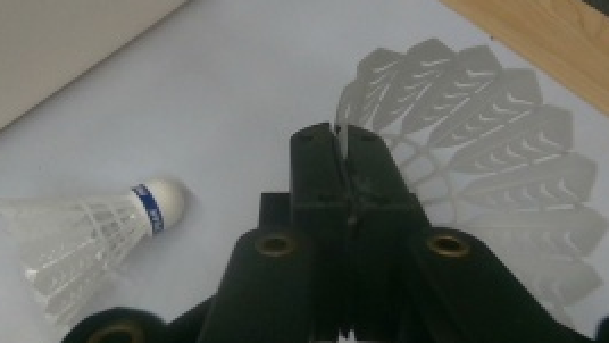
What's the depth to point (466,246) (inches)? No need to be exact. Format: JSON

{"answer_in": 3}

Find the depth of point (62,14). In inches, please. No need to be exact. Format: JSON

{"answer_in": 9}

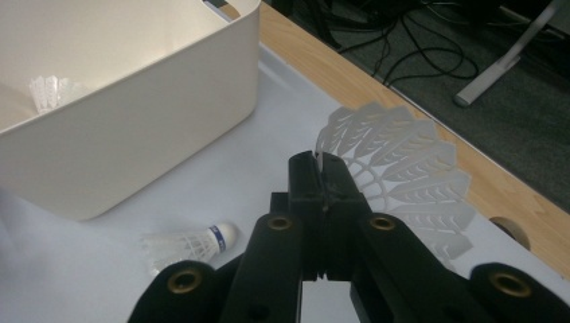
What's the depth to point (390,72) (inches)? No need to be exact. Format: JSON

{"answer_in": 54}

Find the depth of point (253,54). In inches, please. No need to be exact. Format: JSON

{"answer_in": 11}

